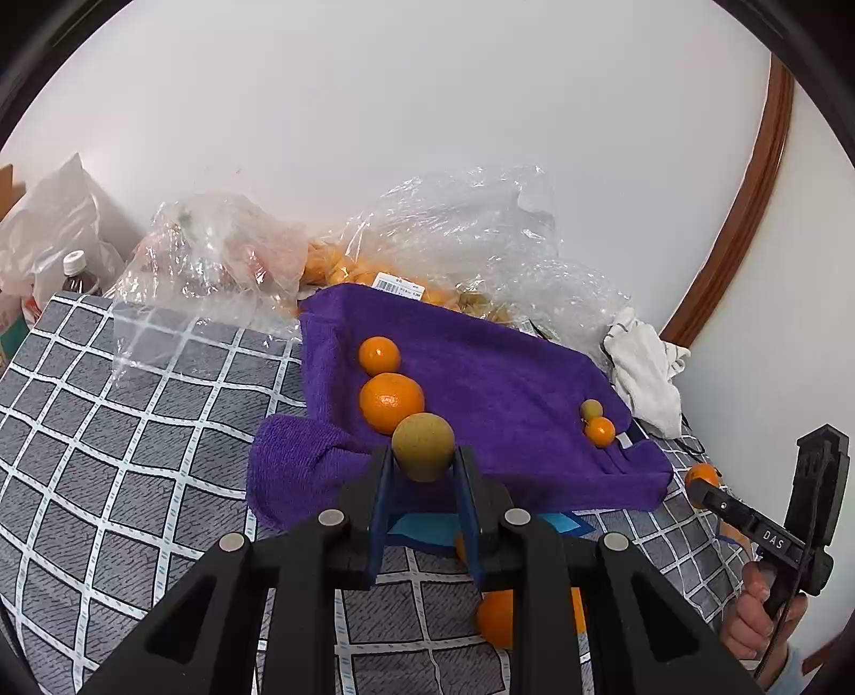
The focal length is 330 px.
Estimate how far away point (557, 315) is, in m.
0.461
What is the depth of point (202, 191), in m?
0.318
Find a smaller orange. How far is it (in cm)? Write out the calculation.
Position in the image: (378, 353)
Edge pixels: (358, 359), (399, 351)
Apparent size = sqrt((399 - 358)**2 + (359 - 351)**2) = 42 px
True size ~ 3.2 cm
Depth = focal length * true size / apparent size = 330 * 3.2 / 42 = 25.1 cm
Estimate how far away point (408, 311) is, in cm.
32.7
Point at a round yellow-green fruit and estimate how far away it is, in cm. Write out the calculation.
Position in the image: (422, 440)
Edge pixels: (423, 412), (423, 481)
Apparent size = 481 - 412 = 69 px
True size ~ 2.5 cm
Depth = focal length * true size / apparent size = 330 * 2.5 / 69 = 12.0 cm
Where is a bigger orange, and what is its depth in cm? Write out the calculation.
Position in the image: (390, 396)
Edge pixels: (365, 417), (415, 382)
Apparent size = sqrt((415 - 365)**2 + (417 - 382)**2) = 61 px
True size ~ 4.0 cm
Depth = focal length * true size / apparent size = 330 * 4.0 / 61 = 21.6 cm
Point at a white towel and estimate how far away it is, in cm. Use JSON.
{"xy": [648, 363], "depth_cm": 40.0}
